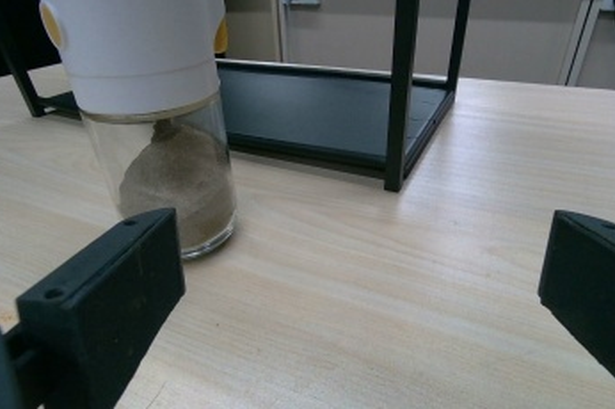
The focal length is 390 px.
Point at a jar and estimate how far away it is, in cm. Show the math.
Pixel: (162, 152)
Opposite edges: (108, 188), (230, 171)
Size in pixels = sqrt((230 - 108)^2 + (188 - 171)^2) = 123 px
Physical size ≈ 7.3 cm
Depth = focal length * physical size / size in pixels = 390 * 7.3 / 123 = 23.1 cm
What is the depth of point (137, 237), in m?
0.077
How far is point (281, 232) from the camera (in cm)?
28.2
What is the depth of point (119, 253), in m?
0.071
